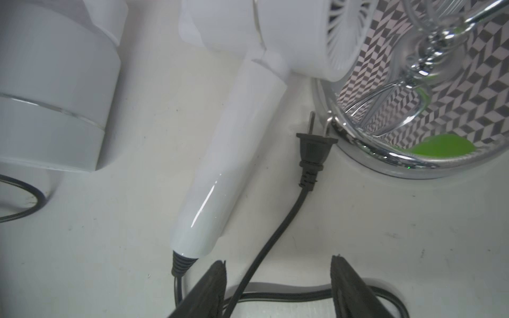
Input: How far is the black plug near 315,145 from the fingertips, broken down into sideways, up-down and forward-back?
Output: Should be 31 mm right, 44 mm up and 53 mm forward.
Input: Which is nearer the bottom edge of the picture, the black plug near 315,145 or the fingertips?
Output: The fingertips are nearer the bottom of the picture than the black plug near 315,145.
